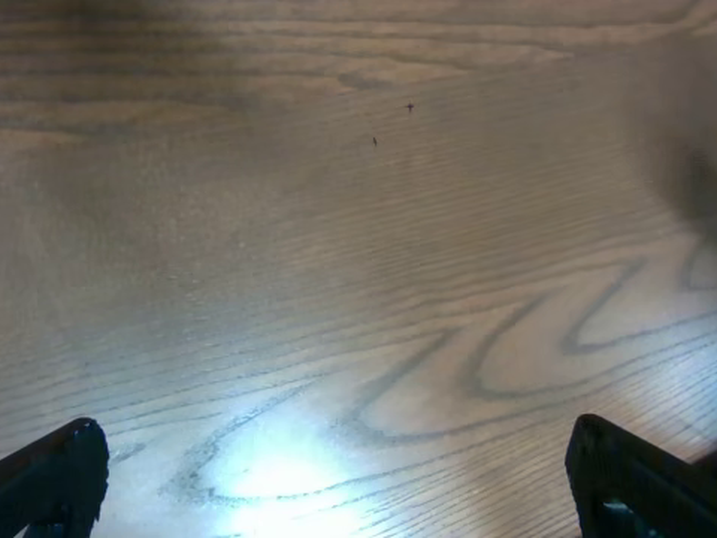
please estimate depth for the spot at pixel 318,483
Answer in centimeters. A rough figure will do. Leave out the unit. 32
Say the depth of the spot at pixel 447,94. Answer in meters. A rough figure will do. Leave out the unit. 0.36
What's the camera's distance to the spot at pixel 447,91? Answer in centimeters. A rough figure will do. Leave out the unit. 36
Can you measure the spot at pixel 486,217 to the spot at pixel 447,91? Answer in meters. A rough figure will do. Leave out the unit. 0.10
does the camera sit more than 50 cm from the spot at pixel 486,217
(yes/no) no
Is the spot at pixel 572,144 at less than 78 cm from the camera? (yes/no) yes
